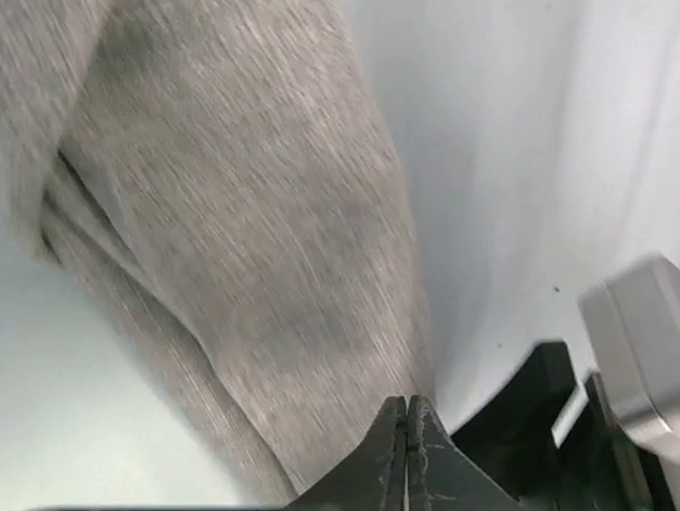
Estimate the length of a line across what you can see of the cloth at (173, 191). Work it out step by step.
True size ≈ 7.8 cm
Endpoints: (70, 270), (353, 57)
Size in the image = √((353 − 70)² + (270 − 57)²) = 354 px
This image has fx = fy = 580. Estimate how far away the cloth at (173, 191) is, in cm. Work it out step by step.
Depth = focal length × true size / size in the image = 580 × 7.8 / 354 = 12.8 cm
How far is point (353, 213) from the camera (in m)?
0.147
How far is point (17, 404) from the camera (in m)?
0.138
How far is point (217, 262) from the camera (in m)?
0.133
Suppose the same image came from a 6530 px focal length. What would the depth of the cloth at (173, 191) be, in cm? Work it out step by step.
Depth = focal length × true size / size in the image = 6530 × 7.8 / 354 = 143.9 cm
